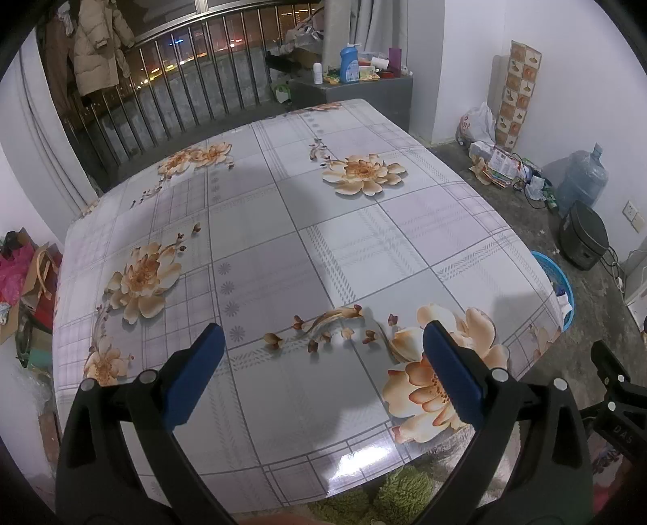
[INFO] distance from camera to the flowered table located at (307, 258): 23.9 cm
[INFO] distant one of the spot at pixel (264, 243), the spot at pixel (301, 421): the spot at pixel (264, 243)
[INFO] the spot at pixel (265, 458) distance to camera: 12.9 cm
